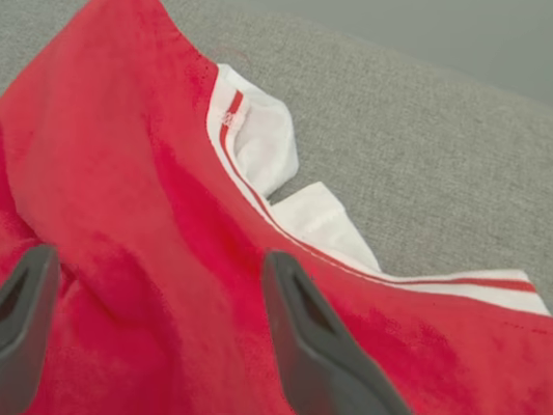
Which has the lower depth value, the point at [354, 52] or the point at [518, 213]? point at [518, 213]
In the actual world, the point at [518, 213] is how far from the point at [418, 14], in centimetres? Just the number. 39.3
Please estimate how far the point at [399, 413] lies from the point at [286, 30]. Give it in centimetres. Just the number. 20.5
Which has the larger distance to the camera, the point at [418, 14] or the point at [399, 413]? point at [418, 14]
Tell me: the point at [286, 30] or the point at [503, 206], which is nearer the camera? point at [503, 206]
